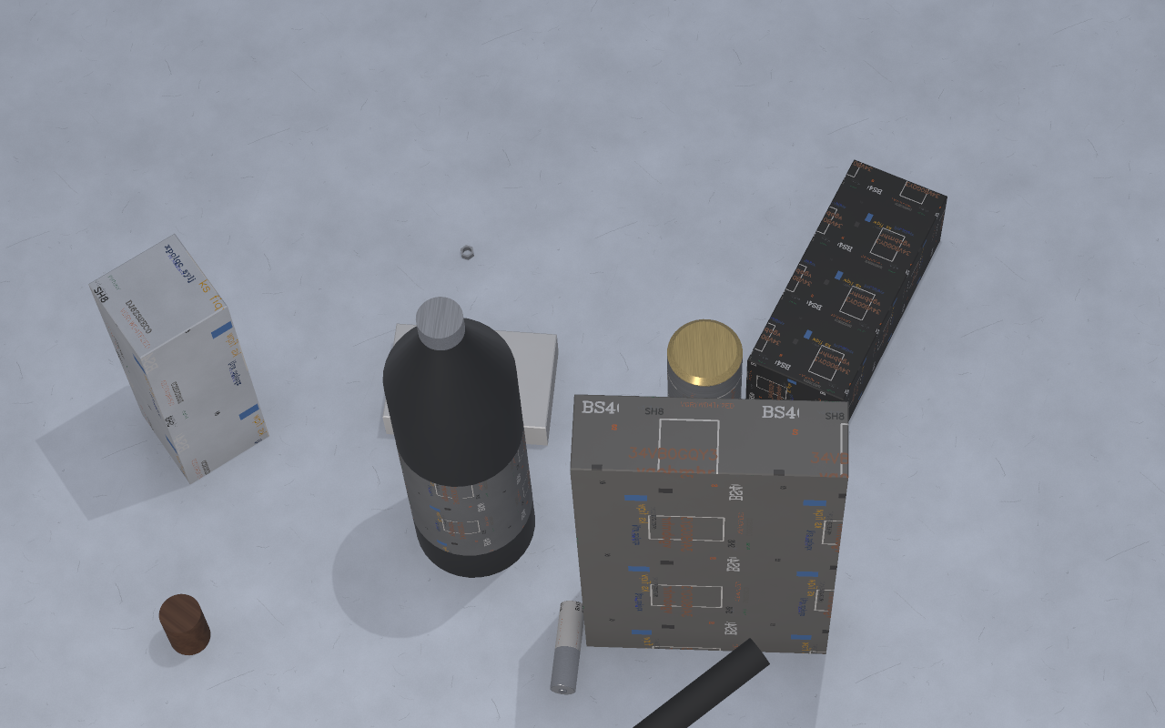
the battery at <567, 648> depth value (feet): 6.0
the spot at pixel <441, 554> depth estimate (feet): 6.1
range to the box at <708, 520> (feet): 5.4
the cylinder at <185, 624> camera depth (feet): 6.0
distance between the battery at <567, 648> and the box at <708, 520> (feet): 0.7
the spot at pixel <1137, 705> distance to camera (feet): 6.0
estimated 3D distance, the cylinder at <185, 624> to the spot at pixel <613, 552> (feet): 1.1
